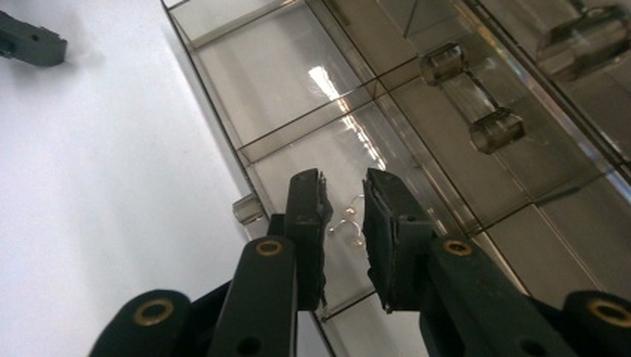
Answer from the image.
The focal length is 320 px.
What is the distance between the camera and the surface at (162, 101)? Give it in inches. 6.3in
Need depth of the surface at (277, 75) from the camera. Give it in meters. 0.160m
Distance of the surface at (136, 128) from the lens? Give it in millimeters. 157mm
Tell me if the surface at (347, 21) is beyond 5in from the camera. Yes
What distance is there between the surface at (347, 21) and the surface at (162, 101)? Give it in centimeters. 10.2cm
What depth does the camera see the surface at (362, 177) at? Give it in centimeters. 14.2cm
